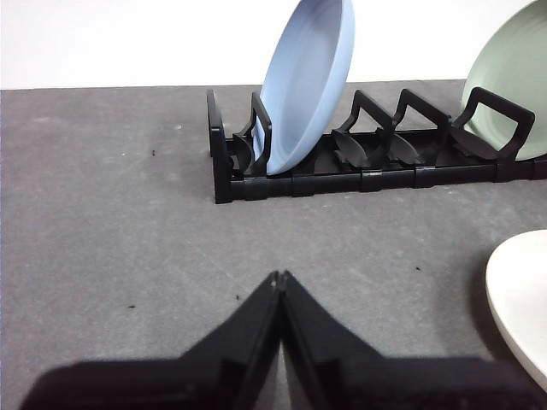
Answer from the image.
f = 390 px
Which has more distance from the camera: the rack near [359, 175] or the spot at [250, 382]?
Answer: the rack near [359, 175]
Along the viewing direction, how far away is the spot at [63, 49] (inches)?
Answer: 24.4 in
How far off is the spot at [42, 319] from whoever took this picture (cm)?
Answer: 25.6 cm
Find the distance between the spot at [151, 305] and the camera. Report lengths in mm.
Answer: 269 mm
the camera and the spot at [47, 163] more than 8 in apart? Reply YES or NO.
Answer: YES
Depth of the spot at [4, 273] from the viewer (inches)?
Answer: 11.3 in
